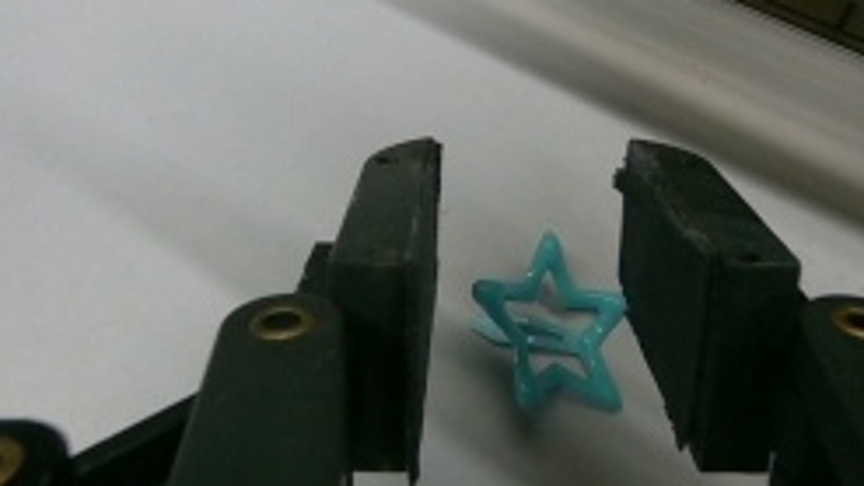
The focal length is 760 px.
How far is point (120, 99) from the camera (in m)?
0.153
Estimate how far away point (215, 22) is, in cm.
16.6
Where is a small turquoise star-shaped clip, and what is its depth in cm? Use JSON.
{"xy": [522, 333], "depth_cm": 12.3}
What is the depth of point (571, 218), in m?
0.139
